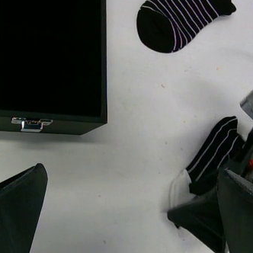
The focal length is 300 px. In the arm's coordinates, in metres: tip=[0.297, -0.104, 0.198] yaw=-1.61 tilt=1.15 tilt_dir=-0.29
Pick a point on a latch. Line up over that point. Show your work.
Latch: at (31, 124)
Where the gripper would land: (47, 187)
Gap right in the image ≈ -0.033 m
Gap up in the image ≈ 0.047 m
Image right, in the arm's axes = (cos(yaw), sin(yaw)) = (cos(-1.61), sin(-1.61)) = (-0.039, -0.999)
Image up, in the arm's axes = (-sin(yaw), cos(yaw)) = (0.999, -0.039)
Move = gap right * image right + gap up * image up = -0.033 * (-0.039, -0.999) + 0.047 * (0.999, -0.039) = (0.048, 0.031) m
Target = tip + move = (0.297, -0.104) + (0.048, 0.031) = (0.345, -0.073) m
Distance to move = sqrt(0.048^2 + 0.031^2) = 0.057 m
Lined up to begin with (within 0.02 m)? 0.057 >= 0.02, so no
